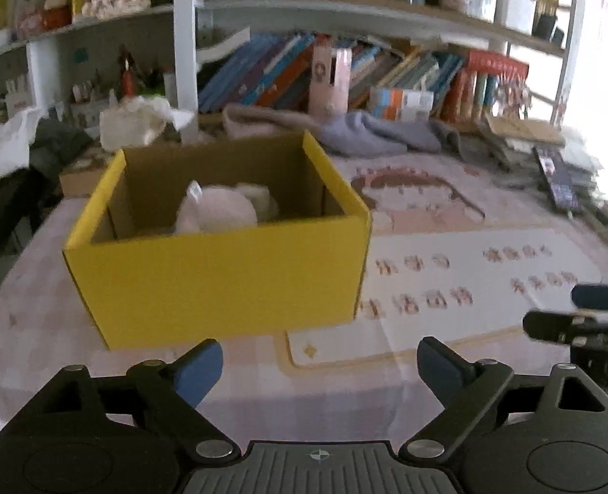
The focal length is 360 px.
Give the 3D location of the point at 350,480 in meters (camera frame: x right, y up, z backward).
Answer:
(0.007, -0.039, -0.051)

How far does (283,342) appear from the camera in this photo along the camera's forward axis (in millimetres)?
318

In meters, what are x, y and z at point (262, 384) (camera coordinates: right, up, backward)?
(-0.035, -0.113, -0.281)

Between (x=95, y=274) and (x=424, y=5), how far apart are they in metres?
0.820

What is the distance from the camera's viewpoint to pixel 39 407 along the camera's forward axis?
0.207 feet

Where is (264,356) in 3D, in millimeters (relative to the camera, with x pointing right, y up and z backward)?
(-35, -96, -305)

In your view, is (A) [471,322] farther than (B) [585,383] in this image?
Yes

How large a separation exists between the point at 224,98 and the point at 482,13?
2.061 feet

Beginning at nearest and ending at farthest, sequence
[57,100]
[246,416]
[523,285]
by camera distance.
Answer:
[246,416] < [523,285] < [57,100]

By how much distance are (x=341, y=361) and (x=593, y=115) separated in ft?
5.049

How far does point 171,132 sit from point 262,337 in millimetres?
586

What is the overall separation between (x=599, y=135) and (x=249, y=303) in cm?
162.5

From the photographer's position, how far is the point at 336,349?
0.314m

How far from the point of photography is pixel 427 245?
0.454 metres

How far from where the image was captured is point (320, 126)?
2.141 ft

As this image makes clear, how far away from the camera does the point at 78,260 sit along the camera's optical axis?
0.229 m

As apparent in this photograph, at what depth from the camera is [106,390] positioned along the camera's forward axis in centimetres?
8.1

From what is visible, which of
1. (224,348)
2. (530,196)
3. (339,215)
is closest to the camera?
(224,348)

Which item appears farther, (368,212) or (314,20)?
(314,20)

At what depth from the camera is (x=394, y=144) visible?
27.90 inches

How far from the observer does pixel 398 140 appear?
72.1 cm

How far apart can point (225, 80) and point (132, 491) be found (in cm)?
82.9
